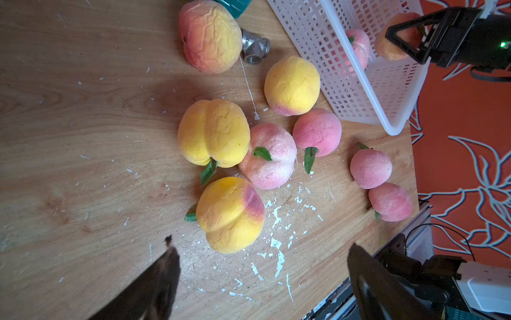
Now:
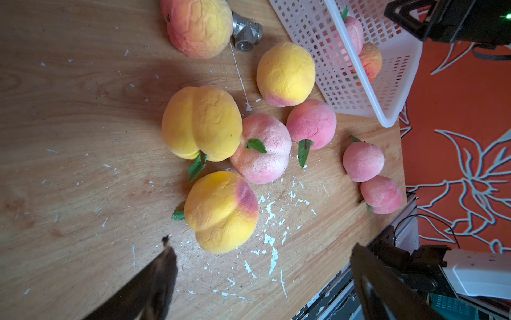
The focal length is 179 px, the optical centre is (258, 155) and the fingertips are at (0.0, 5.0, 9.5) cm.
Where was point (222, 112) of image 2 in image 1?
[231, 123]
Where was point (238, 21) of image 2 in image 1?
[247, 38]
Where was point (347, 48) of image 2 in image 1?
[351, 60]
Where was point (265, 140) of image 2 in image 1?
[271, 148]
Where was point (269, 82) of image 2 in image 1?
[275, 93]
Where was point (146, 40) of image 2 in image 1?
[165, 58]
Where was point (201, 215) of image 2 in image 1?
[211, 217]
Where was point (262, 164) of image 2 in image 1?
[268, 171]
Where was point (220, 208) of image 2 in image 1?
[228, 211]
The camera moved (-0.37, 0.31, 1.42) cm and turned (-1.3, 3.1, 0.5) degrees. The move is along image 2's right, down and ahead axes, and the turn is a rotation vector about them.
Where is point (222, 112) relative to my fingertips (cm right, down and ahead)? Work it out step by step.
Match in image 1: (231, 123)
Lens distortion: small
With the camera's turn undone = (231, 123) rotated by (1.3, -3.1, -0.5) degrees = (221, 119)
Disparity in y = 119 - 112 = 7 px, too small to triangulate
Depth by eye ~ 16.5 cm
Right of the camera ~ -3.3 cm
Down from the camera ~ -3.7 cm
From the fingertips = (right, down, depth) - fingertips = (-3.3, -3.7, 16.5) - (0.0, 5.0, 9.5) = (-3.3, -8.7, 7.0) cm
Between the fingers? no
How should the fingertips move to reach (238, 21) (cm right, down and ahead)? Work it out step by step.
Match in image 1: (247, 38)
Lens distortion: small, but non-square pixels can throw off triangulation
Depth by eye ~ 23.1 cm
Right of the camera ~ -2.6 cm
Down from the camera ~ -16.1 cm
From the fingertips = (right, down, depth) - fingertips = (-2.6, -16.1, 23.1) - (0.0, 5.0, 9.5) = (-2.6, -21.1, 13.6) cm
Between the fingers? no
